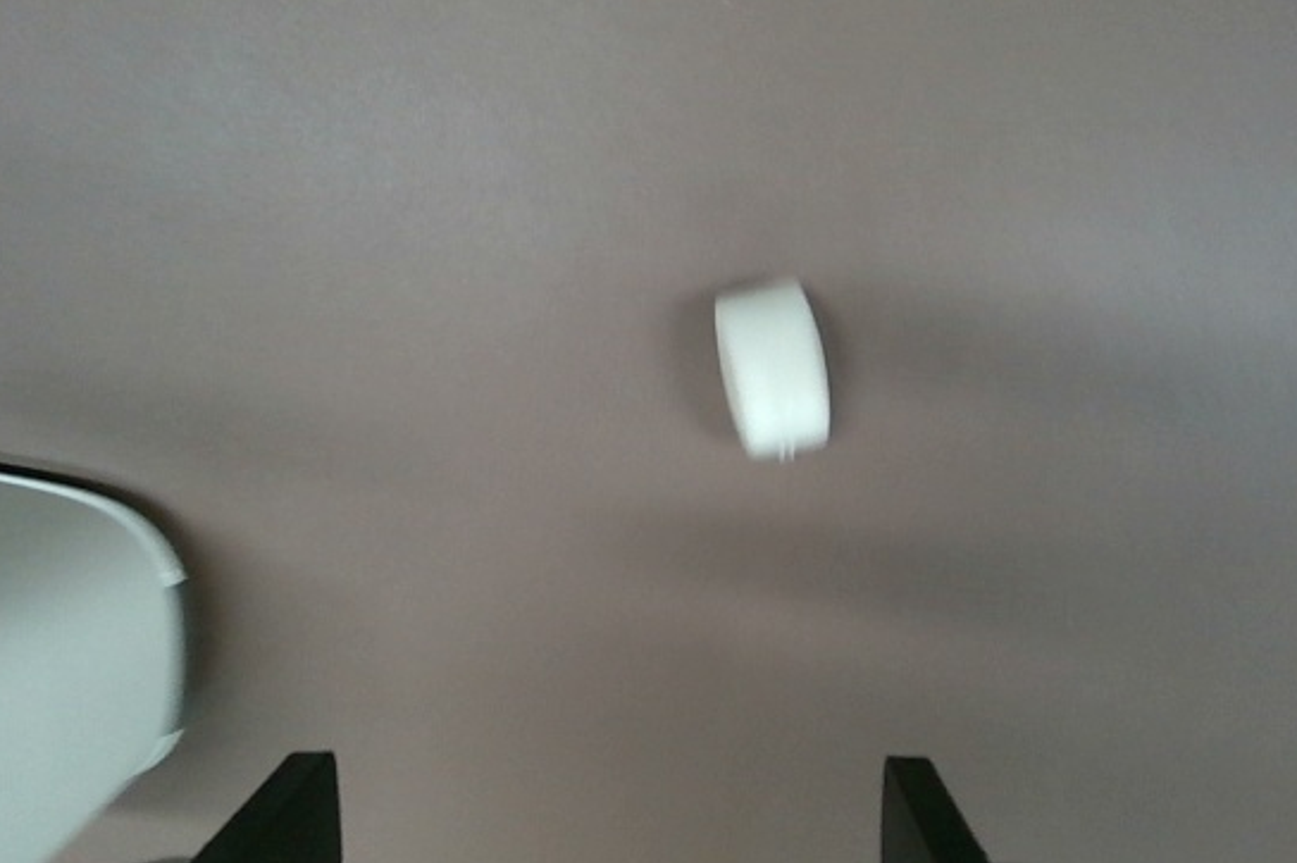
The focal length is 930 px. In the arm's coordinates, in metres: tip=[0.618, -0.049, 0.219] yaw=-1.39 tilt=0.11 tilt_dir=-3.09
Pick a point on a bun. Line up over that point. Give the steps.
Bun: at (771, 370)
Going straight down, the gripper lands at: (650, 503)
Error right in the picture ~ 0.046 m
Error up in the picture ~ 0.059 m
Picture right, in the arm's axes = (cos(yaw), sin(yaw)) = (cos(-1.39), sin(-1.39)) = (0.180, -0.984)
Picture up, in the arm's axes = (-sin(yaw), cos(yaw)) = (0.984, 0.180)
Move = error right * picture right + error up * picture up = 0.046 * (0.180, -0.984) + 0.059 * (0.984, 0.180) = (0.066, -0.035) m
Target = tip + move = (0.618, -0.049) + (0.066, -0.035) = (0.684, -0.084) m
Distance to move = sqrt(0.066**2 + (-0.035)**2) = 0.075 m
Lined up before the move (within 0.02 m)? 0.075 >= 0.02, so no
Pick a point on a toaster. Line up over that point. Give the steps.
Toaster: at (15, 690)
Going straight down, the gripper lands at: (650, 503)
Error right in the picture ~ -0.219 m
Error up in the picture ~ -0.043 m
Picture right, in the arm's axes = (cos(yaw), sin(yaw)) = (cos(-1.39), sin(-1.39)) = (0.180, -0.984)
Picture up, in the arm's axes = (-sin(yaw), cos(yaw)) = (0.984, 0.180)
Move = error right * picture right + error up * picture up = -0.219 * (0.180, -0.984) + (-0.043) * (0.984, 0.180) = (-0.082, 0.208) m
Target = tip + move = (0.618, -0.049) + (-0.082, 0.208) = (0.536, 0.159) m
Distance to move = sqrt((-0.082)**2 + 0.208**2) = 0.224 m
Lined up before the move (within 0.02 m)? 0.224 >= 0.02, so no
